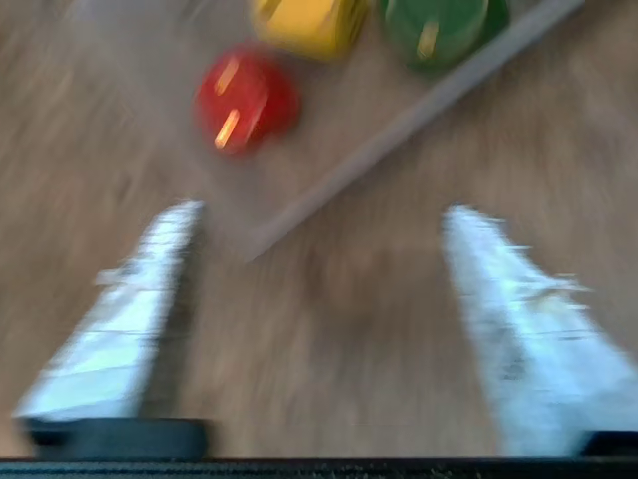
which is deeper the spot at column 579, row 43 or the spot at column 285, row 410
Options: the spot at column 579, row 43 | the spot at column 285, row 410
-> the spot at column 285, row 410
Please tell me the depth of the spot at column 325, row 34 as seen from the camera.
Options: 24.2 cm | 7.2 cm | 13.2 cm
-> 24.2 cm
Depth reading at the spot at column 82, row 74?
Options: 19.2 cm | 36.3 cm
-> 36.3 cm
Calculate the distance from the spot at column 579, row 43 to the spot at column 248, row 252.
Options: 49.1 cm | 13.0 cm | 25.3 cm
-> 25.3 cm
